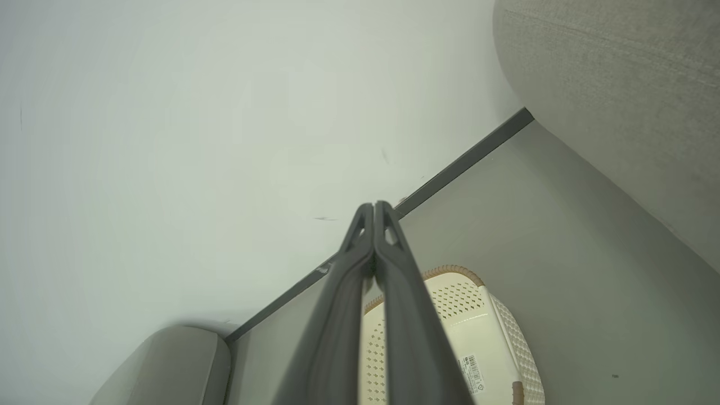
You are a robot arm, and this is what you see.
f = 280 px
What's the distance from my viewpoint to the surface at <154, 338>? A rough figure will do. Approx. 40 in.
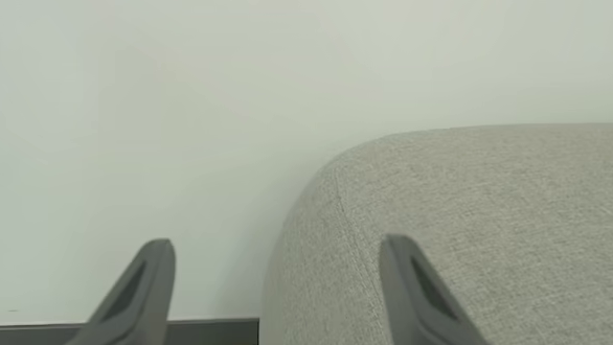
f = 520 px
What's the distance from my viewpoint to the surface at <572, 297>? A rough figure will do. Approx. 8 in.
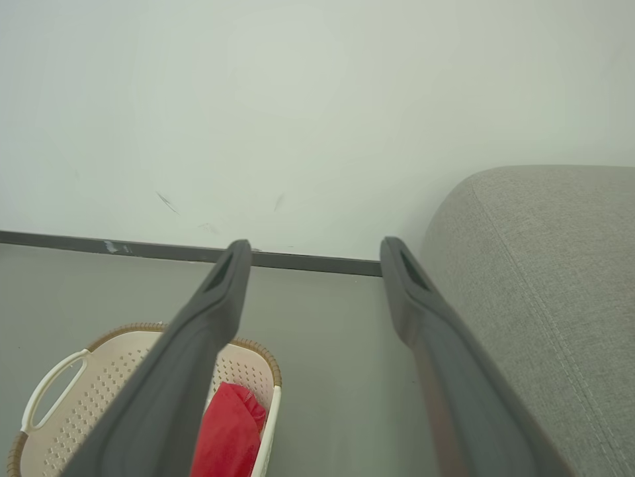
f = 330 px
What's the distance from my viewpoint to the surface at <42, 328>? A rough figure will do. Approx. 25 in.
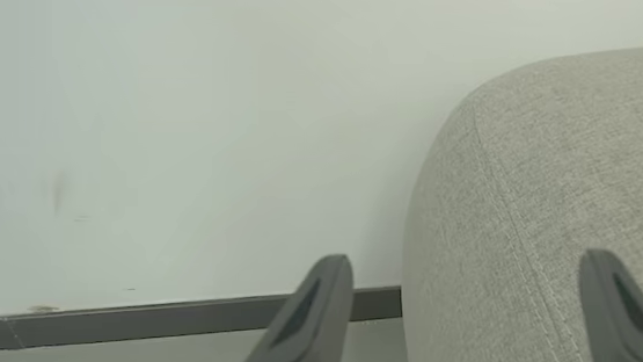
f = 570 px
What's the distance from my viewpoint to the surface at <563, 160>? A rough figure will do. Approx. 9 in.
